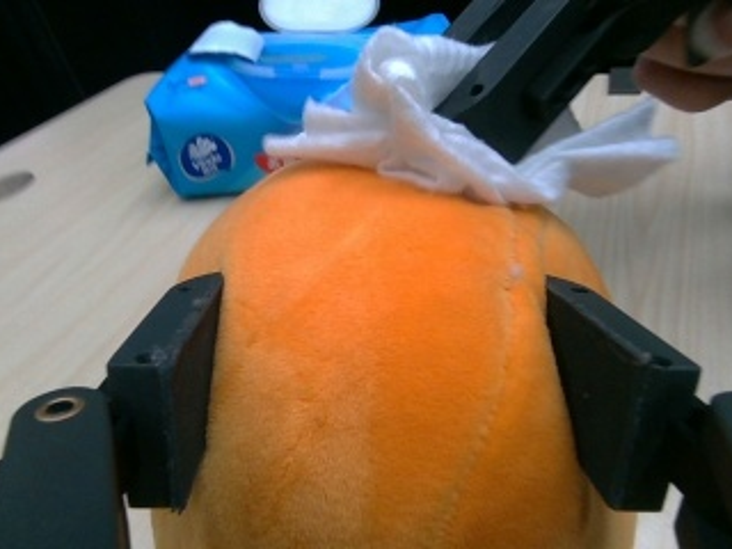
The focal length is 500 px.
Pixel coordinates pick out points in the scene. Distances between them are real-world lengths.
line length the spot at (152, 296) to the spot at (216, 74) - 0.140 m.
depth at the spot at (49, 412) - 0.059 m.
distance between the spot at (49, 412) and the spot at (46, 367) - 0.199 m.
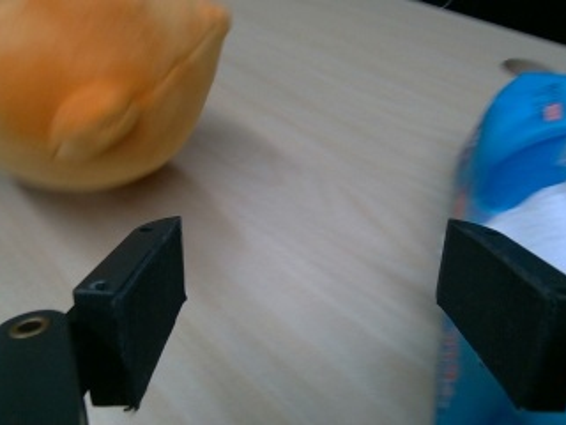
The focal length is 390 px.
line length the spot at (313, 139) to the spot at (414, 85) - 0.119 m.
depth at the spot at (313, 139) - 0.266 m.
distance between the spot at (372, 278) and the spot at (322, 280) - 0.025 m.
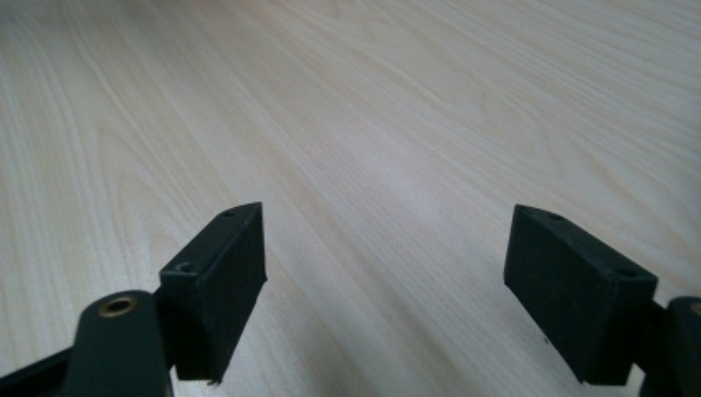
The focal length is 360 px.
line length the spot at (305, 30) to the spot at (475, 191) - 0.163 m.
depth at the spot at (263, 353) - 0.125 m.
distance between the spot at (632, 50) and the spot at (263, 353) - 0.274 m.
